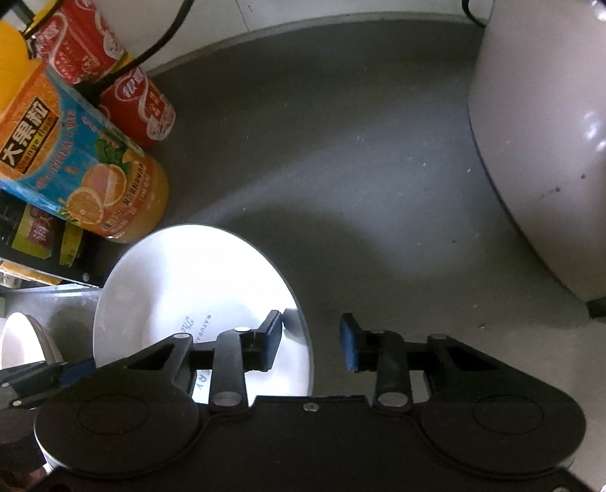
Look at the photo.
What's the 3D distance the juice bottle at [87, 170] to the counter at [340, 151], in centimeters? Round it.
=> 19 centimeters
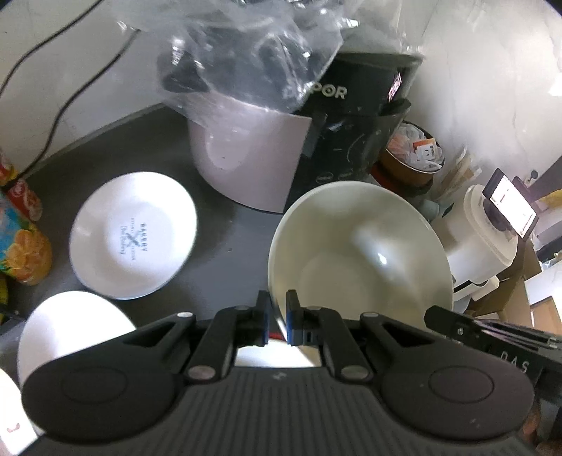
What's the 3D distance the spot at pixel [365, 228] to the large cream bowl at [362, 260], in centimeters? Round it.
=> 3 centimeters
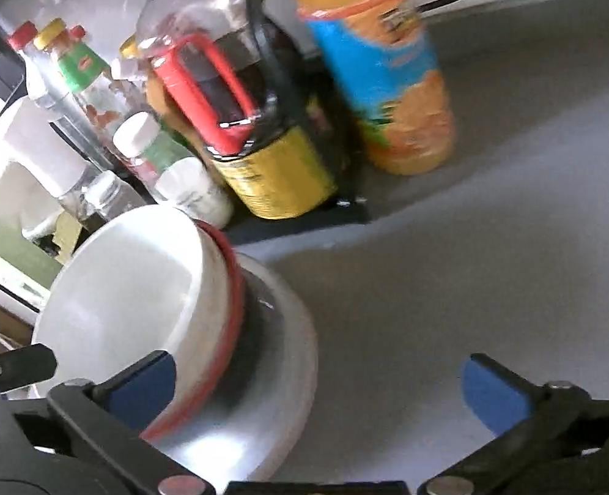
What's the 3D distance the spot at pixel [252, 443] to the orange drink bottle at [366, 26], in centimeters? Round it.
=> 28 centimeters
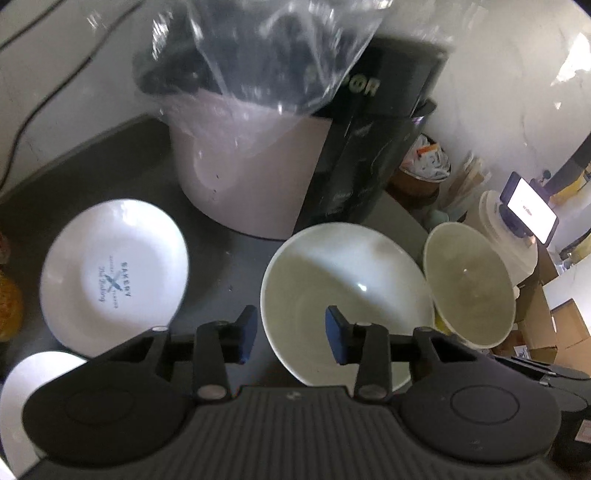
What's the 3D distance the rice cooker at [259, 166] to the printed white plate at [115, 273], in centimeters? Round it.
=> 20 centimeters
